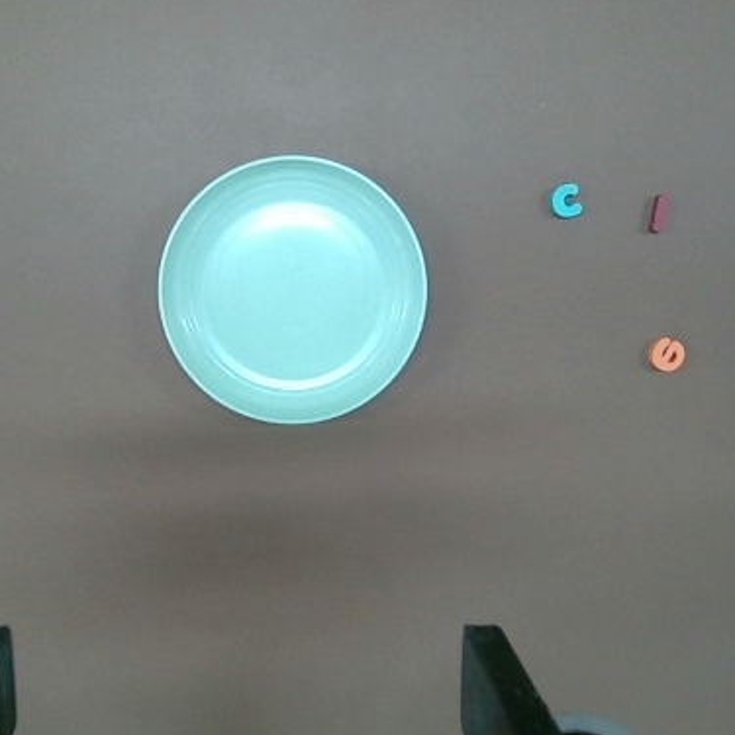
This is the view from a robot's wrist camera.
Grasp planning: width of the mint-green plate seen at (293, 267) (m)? I'd estimate 0.196 m.
